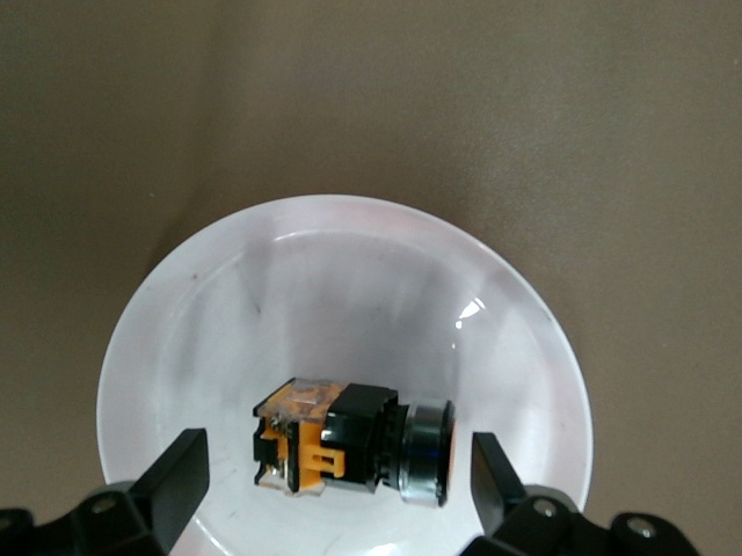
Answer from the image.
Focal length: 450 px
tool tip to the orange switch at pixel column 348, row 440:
2.1 cm
